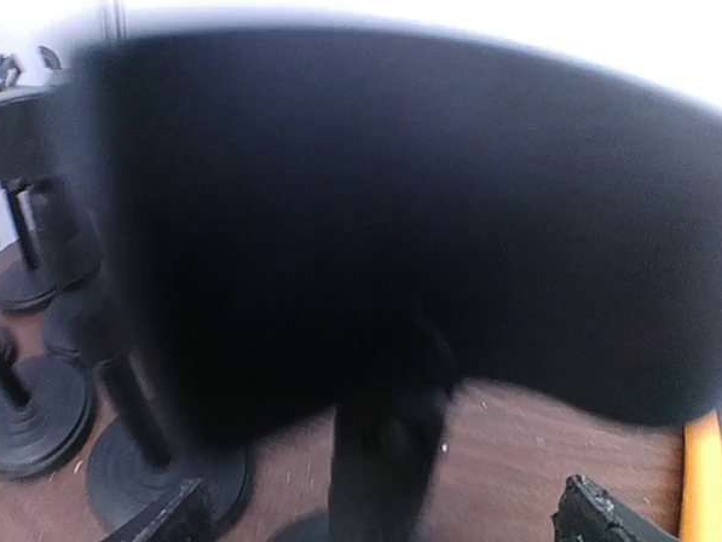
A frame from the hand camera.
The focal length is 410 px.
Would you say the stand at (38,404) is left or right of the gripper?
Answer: Left.
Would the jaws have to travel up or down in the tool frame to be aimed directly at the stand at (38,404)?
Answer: Down.
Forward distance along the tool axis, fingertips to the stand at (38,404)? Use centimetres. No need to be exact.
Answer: 10 centimetres.
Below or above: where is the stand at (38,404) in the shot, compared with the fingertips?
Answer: Above.
